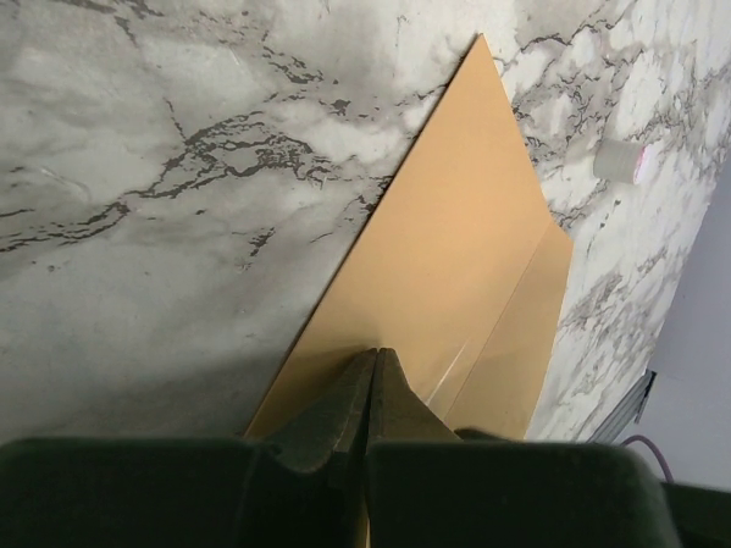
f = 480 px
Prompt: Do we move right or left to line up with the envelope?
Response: right

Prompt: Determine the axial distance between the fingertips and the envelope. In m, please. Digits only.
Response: 0.035

